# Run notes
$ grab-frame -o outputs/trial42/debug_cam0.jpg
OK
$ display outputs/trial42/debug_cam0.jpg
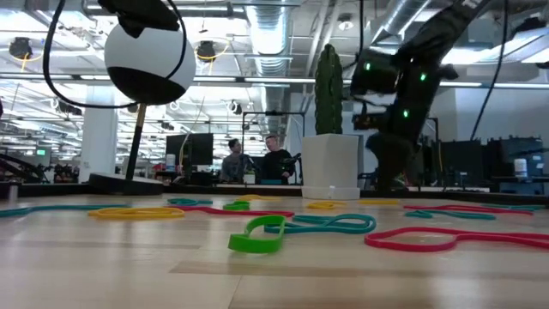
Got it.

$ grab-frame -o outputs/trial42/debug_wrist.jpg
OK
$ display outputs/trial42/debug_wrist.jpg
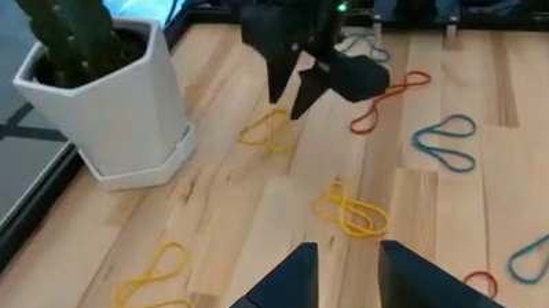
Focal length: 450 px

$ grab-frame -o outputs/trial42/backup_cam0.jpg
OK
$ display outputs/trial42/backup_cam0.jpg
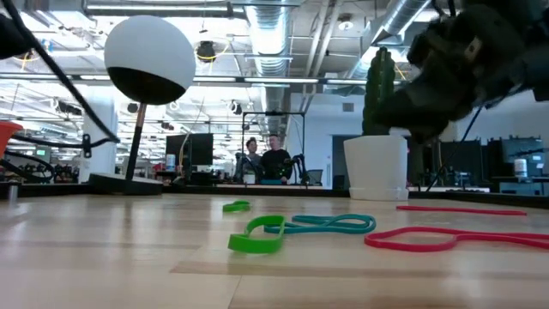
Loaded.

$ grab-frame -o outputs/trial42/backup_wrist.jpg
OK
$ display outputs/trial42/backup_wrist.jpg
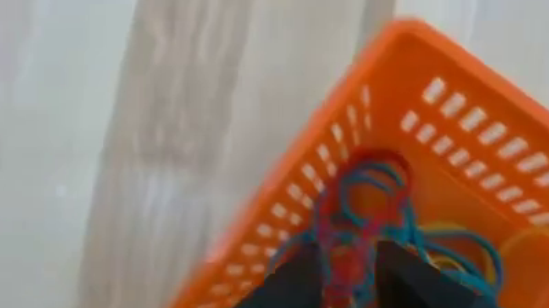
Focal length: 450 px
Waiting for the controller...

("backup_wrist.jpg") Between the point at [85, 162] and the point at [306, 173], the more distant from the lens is the point at [85, 162].
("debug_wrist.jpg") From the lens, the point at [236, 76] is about 24.9 inches away.
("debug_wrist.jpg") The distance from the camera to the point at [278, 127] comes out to 21.3 inches.
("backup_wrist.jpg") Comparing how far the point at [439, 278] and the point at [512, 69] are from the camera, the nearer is the point at [439, 278].
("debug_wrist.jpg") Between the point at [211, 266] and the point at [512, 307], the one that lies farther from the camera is the point at [211, 266].
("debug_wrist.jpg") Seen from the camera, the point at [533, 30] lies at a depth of 24.3 inches.
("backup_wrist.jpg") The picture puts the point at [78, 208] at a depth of 7.0 inches.
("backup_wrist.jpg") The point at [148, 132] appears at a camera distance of 7.1 inches.
